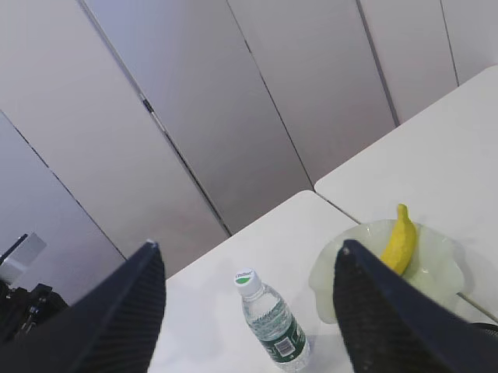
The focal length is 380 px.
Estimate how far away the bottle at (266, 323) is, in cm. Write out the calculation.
True size ~ 5.9 cm
Endpoints: (253, 332), (289, 309)
Size in the image = sqrt((289 - 253)**2 + (332 - 309)**2) = 43 px
Depth = focal length * true size / size in the image = 380 * 5.9 / 43 = 52.1 cm
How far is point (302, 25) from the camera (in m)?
1.32
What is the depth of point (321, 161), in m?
1.58
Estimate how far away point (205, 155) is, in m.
1.35
